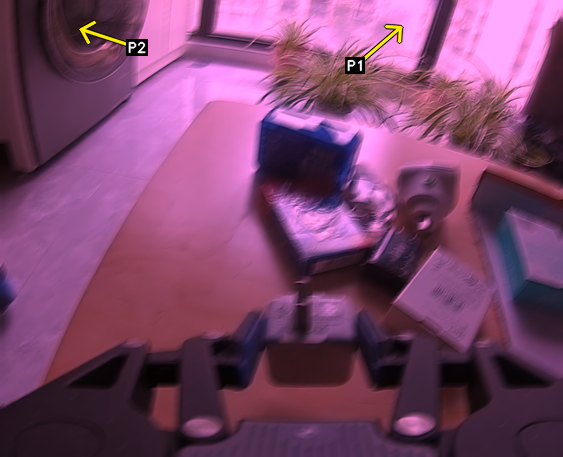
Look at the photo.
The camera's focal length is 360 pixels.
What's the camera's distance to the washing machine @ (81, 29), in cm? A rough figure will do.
77 centimeters.
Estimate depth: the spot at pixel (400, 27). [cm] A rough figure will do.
157 centimeters.
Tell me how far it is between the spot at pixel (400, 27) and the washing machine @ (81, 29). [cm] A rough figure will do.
148 centimeters.
